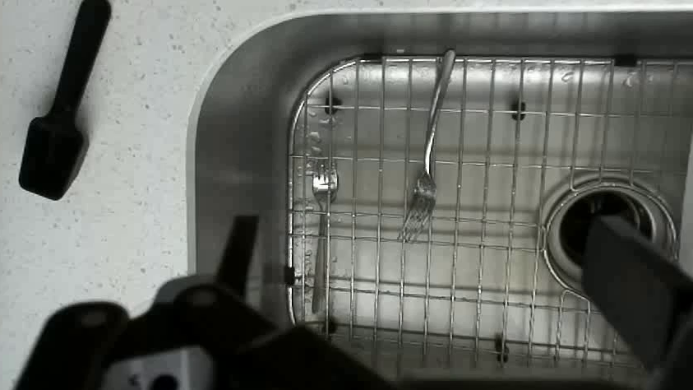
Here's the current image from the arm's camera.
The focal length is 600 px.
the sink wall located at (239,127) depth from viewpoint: 51.9cm
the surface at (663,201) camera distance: 60.1cm
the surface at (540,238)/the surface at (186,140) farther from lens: The surface at (540,238)
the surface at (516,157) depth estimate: 61.6cm
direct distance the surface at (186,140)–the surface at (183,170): 2.3cm
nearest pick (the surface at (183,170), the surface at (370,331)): The surface at (183,170)
